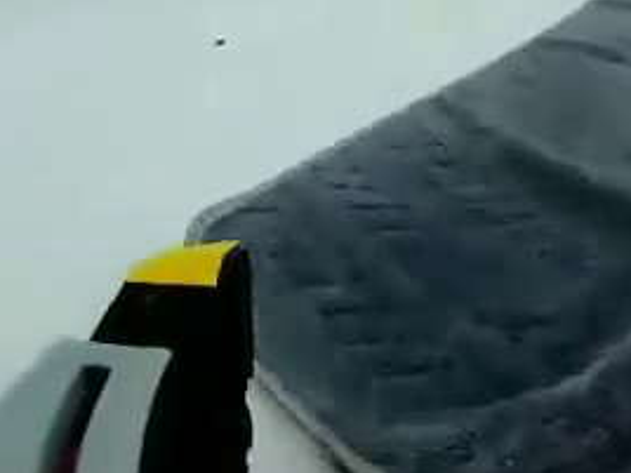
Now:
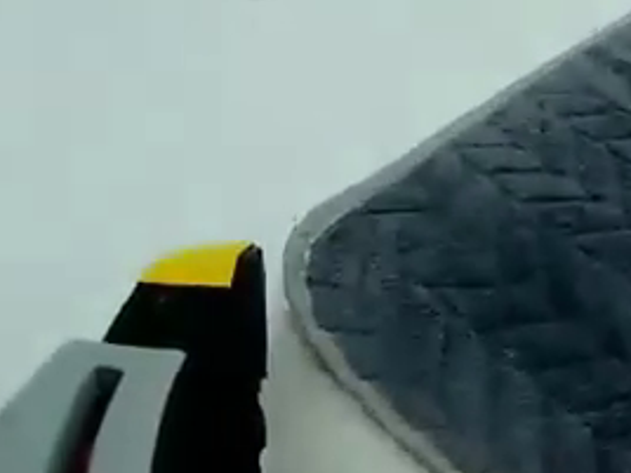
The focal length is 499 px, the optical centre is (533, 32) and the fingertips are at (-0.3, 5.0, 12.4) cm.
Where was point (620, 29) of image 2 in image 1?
[467, 79]
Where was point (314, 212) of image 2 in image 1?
[192, 224]
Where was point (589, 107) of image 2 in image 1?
[414, 142]
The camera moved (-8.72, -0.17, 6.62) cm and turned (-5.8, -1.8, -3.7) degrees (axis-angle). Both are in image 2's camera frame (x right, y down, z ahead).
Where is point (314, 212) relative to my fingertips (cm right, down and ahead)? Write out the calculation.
Same point in image 1: (192, 224)
Lens distortion: too large to triangulate
Depth: about 14.6 cm
Right of the camera: about -7.2 cm
Down from the camera: about 6.0 cm
Offset = (right, down, depth) - fingertips = (-7.2, 6.0, 14.6) - (-0.3, 5.0, 12.4) = (-6.9, 1.0, 2.2) cm
Is that point where the fingertips would close? no
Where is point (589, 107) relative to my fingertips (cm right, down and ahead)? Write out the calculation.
Same point in image 1: (414, 142)
Lens distortion: small
Without the rotation = (414, 142) rotated by (5.8, 1.8, 3.7) degrees = (427, 82)
Disparity in x = 427 - 589 = -162 px
Pixels from centre = 427 - 533 = -106 px
Depth = (focal length * move right - pixels from centre * move ahead) / disparity = (499 * (-8.72) - (-106) * 6.62) / (-162) = (-4351.28 - (-701.72)) / (-162) = -3649.56 / (-162) = 22.5 cm
Right of the camera = (x - centre x) * depth / focal length = (589 - 533) * 22.5 / 499 = 2.5 cm
Down from the camera = (y - centre y) * depth / focal length = (107 - 32) * 22.5 / 499 = 3.4 cm
Offset = (right, down, depth) - fingertips = (2.5, 3.4, 22.5) - (-0.3, 5.0, 12.4) = (2.8, -1.6, 10.1) cm
Is that point where the fingertips would close? no
